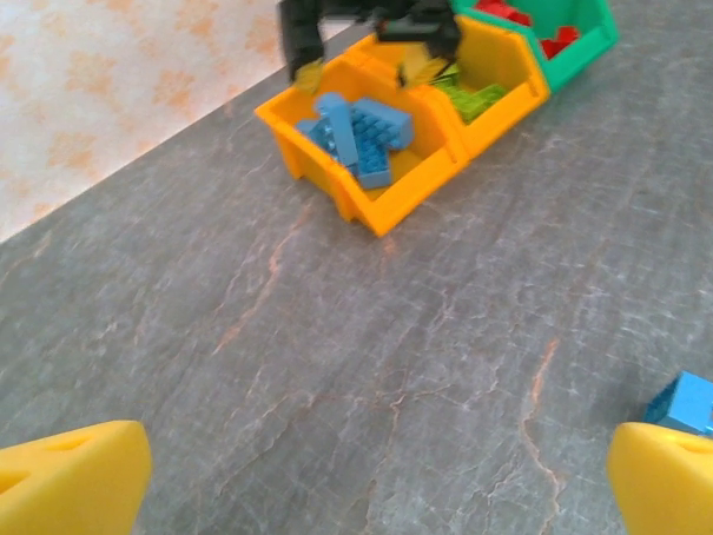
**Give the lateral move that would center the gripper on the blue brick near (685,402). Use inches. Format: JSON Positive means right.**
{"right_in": 7.0}

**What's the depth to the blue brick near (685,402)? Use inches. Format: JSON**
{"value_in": 10.4}

